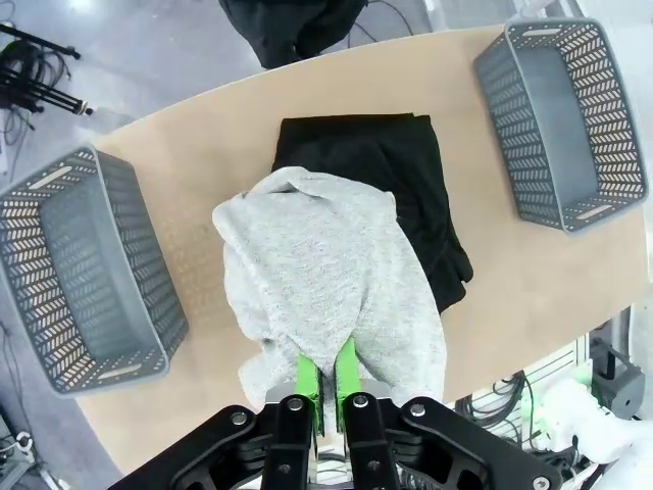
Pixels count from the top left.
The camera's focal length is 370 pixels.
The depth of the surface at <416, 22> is 52.2 in.
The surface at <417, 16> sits 52.1 in from the camera.
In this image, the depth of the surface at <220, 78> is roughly 51.1 in.
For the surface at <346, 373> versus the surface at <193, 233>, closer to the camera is the surface at <346, 373>.
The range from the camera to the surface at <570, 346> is 29.5 in.
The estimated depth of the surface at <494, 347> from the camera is 22.5 in.
